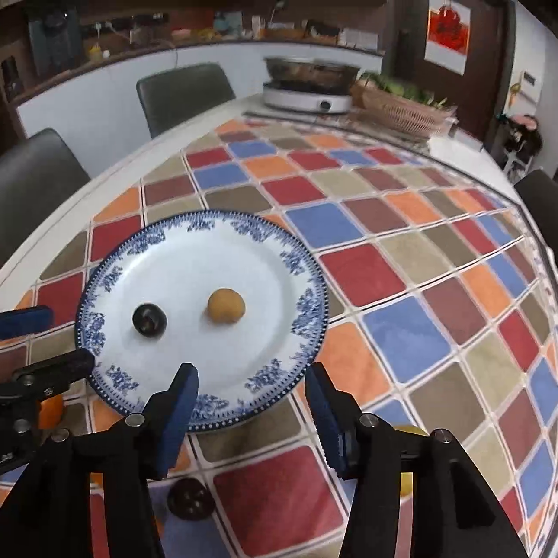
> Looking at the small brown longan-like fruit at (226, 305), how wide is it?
29 mm.
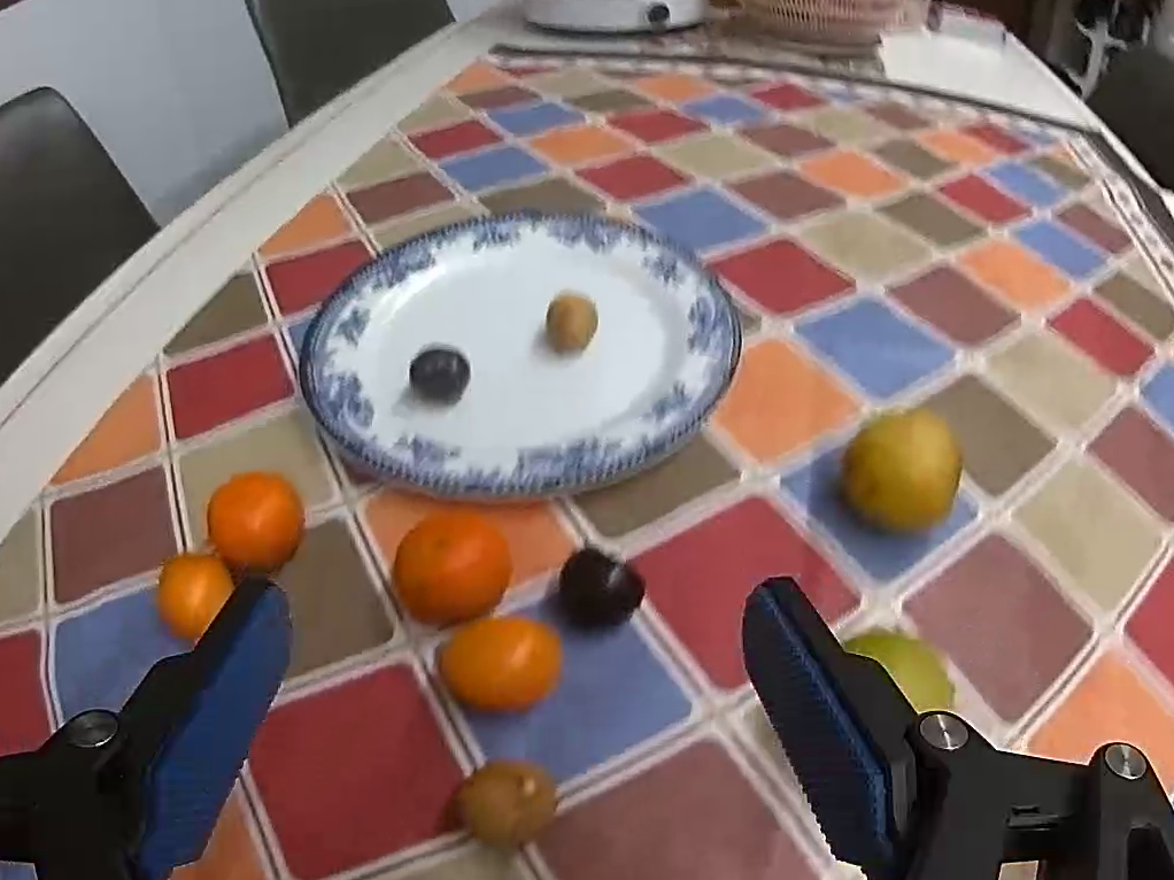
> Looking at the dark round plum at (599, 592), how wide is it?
28 mm.
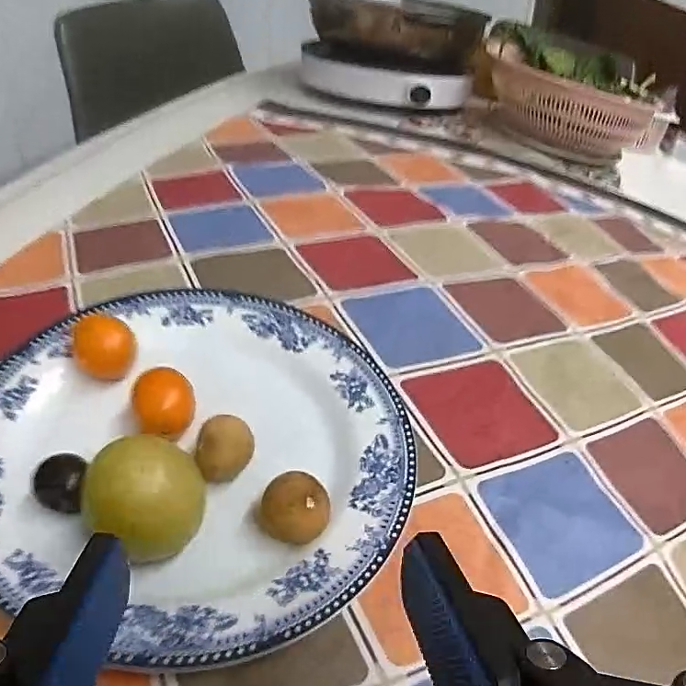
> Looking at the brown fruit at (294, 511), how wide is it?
27 mm.
